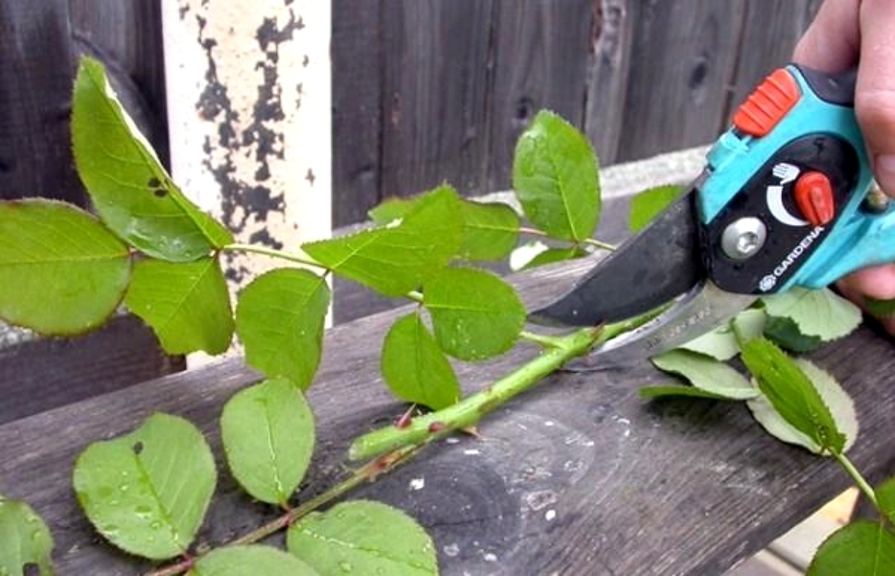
Which of the pruning shears near [748, 223] and the green leaflet near [133, 178] is at the front, depth-wise?
=> green leaflet
At what distance from the camera does the green stem near [488, 394] appear? Measure in cm.
=> 54.3
Is the blue plastic handle near [849, 218] less than 40 centimeters away from where the picture was taken? Return a boolean.
=> False
How far is the curved metal blade near [636, 273] away from the blue plastic handle near [849, 218]? Measure in cm.
=> 7.4
What is the distance between the camera and the curved metal blade near [636, 273]? Measure in cm.
=> 55.2
